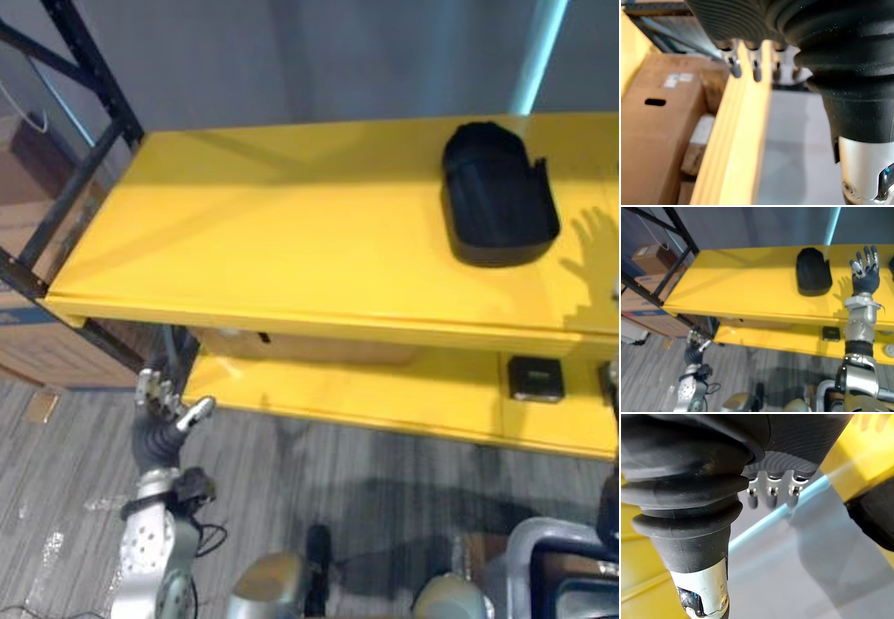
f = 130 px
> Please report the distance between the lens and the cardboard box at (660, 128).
43 cm.
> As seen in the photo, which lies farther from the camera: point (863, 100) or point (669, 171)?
Point (669, 171).
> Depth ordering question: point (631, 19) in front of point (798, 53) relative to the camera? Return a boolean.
False
